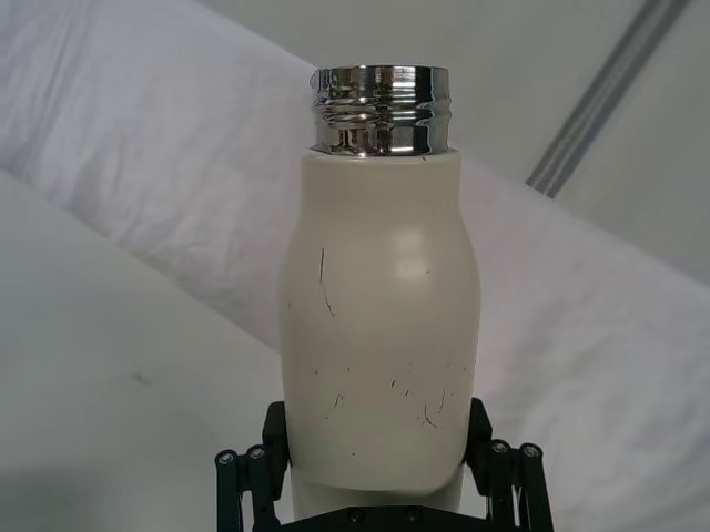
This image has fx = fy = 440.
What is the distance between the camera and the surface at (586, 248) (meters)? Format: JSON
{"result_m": 0.482}
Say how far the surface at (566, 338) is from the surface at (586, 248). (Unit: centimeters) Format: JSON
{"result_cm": 10.5}
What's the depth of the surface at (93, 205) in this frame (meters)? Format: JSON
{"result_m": 0.620}
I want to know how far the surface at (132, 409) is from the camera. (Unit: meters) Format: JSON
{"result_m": 0.342}
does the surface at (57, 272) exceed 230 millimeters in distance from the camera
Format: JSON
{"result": true}
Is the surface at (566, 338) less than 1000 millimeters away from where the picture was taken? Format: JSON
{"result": true}
